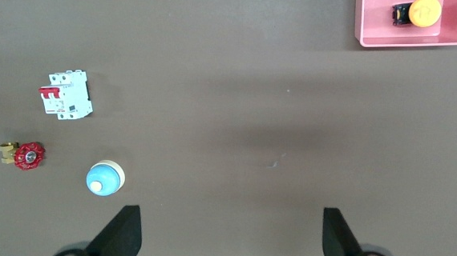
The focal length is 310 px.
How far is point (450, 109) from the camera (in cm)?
50.1
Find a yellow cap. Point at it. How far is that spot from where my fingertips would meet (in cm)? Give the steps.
Where the fingertips would meet: pixel (234, 215), depth ≈ 16.4 cm
Yellow cap: pixel (425, 11), depth ≈ 39.5 cm
Ahead = object depth - fingertip depth = 39.5 - 16.4 = 23.1 cm
Right of the fingertips ≈ 22.9 cm
Down from the fingertips ≈ -17.7 cm
Total distance = sqrt(ahead^2 + right^2 + down^2) = sqrt(23.1^2 + 22.9^2 + (-17.7)^2) = 37.0 cm
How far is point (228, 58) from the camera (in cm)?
51.4
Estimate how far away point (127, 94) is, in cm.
54.5
